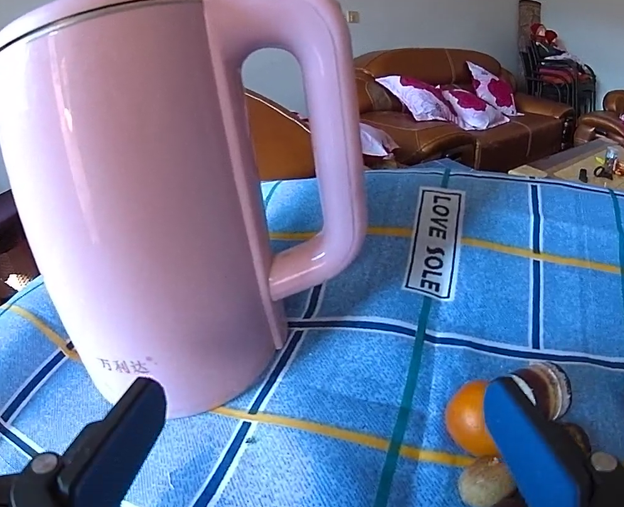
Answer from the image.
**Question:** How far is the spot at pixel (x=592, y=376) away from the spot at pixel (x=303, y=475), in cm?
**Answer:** Approx. 18.1 cm

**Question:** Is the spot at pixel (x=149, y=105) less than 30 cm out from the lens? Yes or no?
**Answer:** Yes

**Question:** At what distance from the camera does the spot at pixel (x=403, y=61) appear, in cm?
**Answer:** Approx. 236.3 cm

